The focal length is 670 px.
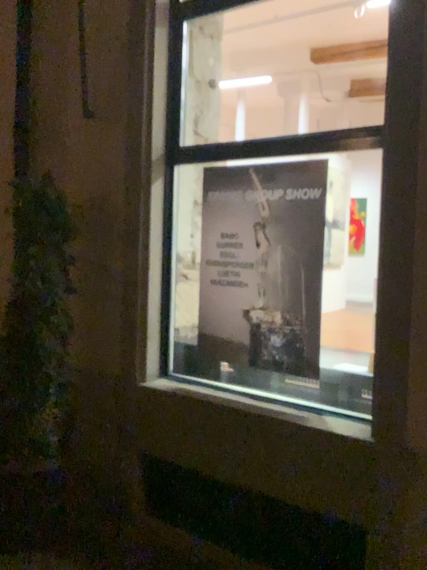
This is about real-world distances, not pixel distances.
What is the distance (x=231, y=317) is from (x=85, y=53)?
1947 mm

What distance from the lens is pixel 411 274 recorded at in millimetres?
2845

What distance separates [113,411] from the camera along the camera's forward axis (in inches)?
163

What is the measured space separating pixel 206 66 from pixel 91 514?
2.93 metres

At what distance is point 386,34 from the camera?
2.93 meters

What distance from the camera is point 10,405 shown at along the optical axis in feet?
12.8

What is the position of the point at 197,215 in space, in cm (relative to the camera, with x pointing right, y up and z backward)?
(-11, 45, -435)

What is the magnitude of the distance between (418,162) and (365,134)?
1.84 feet

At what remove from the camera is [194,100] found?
14.3 ft

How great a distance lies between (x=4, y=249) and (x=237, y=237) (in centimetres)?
193

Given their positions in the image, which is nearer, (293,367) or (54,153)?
(293,367)

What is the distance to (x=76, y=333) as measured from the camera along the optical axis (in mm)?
4256

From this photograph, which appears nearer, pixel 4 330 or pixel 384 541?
pixel 384 541

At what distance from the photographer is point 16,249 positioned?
404cm

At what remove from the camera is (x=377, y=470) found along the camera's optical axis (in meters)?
2.98

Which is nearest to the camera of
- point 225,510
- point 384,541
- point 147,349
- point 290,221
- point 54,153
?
point 384,541

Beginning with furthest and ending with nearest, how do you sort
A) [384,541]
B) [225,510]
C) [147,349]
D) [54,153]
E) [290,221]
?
[54,153] → [147,349] → [225,510] → [290,221] → [384,541]

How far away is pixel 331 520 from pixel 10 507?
183 cm

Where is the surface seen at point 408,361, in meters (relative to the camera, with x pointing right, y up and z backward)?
(0.83, -0.32, -2.88)

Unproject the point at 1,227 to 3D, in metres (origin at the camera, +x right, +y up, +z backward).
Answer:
(-1.55, 0.42, -4.83)

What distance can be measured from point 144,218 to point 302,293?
1.09 m

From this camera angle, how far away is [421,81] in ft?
9.16

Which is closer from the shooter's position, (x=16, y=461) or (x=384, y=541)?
(x=384, y=541)
